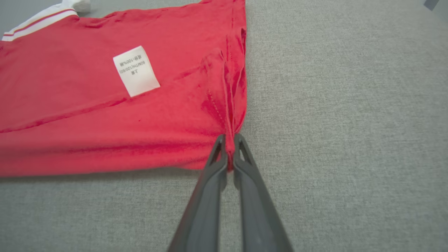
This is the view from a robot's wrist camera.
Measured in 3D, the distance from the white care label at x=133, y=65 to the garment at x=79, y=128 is 7.5 centimeters.
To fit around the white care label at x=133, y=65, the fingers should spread 2.7 centimeters.
